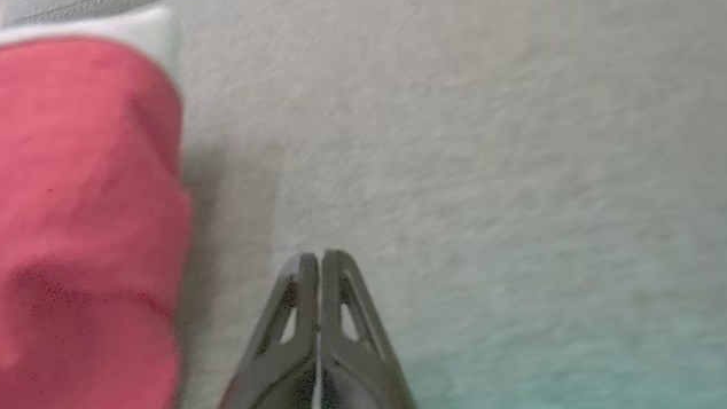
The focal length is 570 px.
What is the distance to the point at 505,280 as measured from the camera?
4.58 inches

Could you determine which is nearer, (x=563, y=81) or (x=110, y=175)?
(x=110, y=175)

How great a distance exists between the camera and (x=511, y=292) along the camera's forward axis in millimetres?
114

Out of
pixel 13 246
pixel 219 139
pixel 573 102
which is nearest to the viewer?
pixel 13 246

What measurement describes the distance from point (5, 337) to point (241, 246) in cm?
5.7

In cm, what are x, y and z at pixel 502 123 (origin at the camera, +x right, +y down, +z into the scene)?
(3.5, -2.0, 14.7)

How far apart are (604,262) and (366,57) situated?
100mm

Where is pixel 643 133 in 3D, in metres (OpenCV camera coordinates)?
(0.064, -0.016, 0.136)

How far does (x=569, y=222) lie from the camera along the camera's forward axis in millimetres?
123

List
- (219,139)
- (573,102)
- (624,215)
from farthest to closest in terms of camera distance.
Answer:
(219,139) → (573,102) → (624,215)

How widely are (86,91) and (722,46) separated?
0.508ft

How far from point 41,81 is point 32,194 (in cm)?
3.3

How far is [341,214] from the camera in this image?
0.137m

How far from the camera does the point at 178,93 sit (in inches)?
5.48

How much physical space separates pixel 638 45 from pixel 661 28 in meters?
0.010

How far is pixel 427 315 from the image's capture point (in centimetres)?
11.4

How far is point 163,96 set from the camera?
0.131 metres

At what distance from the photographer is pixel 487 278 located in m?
0.117

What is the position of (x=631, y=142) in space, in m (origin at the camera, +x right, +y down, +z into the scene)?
(0.060, -0.014, 0.134)

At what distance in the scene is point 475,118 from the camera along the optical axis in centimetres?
15.1

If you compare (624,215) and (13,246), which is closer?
(13,246)

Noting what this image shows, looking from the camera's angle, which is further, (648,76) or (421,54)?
(421,54)

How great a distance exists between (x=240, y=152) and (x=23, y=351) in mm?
84
